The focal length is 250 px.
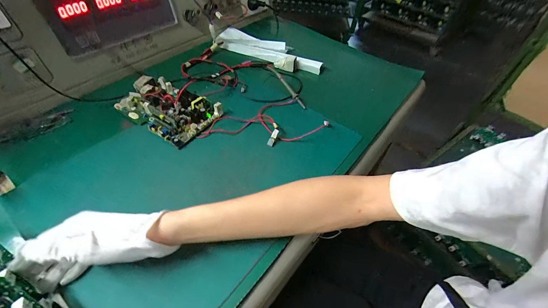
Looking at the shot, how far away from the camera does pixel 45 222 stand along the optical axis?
1.201ft

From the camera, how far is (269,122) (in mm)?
514

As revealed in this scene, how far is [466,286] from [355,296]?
204 millimetres

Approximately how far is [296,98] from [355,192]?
310mm

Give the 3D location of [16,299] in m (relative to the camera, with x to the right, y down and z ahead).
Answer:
(-0.265, 0.149, 0.262)

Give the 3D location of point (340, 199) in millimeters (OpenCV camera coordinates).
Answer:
(83, 56, 315)

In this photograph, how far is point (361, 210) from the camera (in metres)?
0.316

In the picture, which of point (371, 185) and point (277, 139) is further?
point (277, 139)

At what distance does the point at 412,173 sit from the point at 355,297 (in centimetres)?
35.8

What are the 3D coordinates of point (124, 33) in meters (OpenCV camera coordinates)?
(-0.346, -0.278, 0.588)

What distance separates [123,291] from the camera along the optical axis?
0.302 m

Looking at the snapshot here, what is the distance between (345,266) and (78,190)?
21.12 inches

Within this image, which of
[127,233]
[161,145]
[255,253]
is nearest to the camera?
[127,233]

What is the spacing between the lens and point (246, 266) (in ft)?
1.129

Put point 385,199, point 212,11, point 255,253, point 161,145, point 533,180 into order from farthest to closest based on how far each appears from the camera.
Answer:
point 212,11 → point 161,145 → point 255,253 → point 385,199 → point 533,180

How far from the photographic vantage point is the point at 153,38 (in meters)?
0.640

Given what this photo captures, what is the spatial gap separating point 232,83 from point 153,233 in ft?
1.319

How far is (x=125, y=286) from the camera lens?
0.304 metres

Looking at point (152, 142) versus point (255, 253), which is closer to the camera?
point (255, 253)

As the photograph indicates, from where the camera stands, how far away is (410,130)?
4.654 feet

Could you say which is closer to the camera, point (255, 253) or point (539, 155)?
point (539, 155)

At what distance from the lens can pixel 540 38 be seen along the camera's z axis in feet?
2.332

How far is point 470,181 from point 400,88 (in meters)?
0.636
